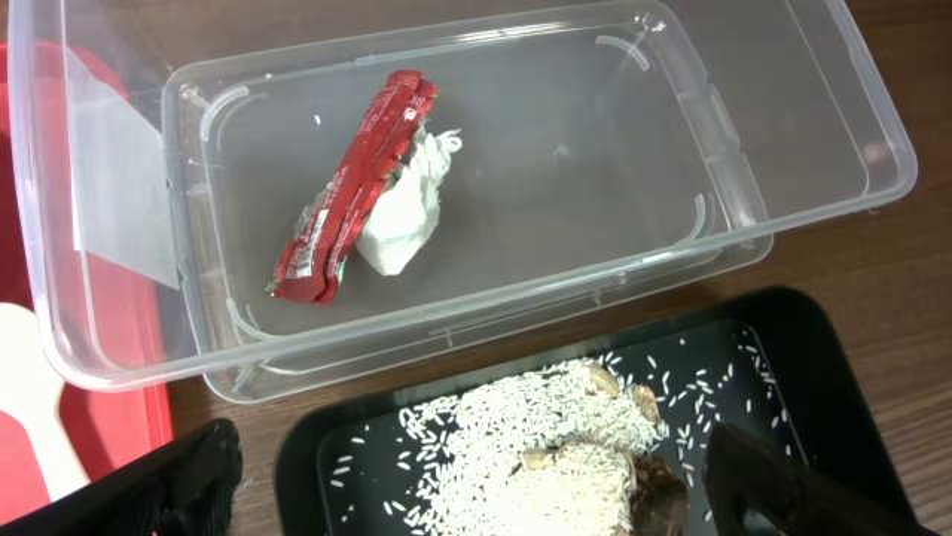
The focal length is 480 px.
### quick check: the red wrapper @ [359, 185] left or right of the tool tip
left

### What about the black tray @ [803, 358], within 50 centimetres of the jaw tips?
Yes

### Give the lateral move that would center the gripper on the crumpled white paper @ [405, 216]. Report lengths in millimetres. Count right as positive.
-31

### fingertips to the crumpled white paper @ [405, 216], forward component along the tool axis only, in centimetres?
13.8

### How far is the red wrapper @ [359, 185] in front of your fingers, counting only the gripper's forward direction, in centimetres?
14.4

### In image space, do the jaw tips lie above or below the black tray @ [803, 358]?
Below

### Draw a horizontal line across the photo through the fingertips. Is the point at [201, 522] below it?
Yes

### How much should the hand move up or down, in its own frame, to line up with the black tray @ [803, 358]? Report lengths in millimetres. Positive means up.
-75

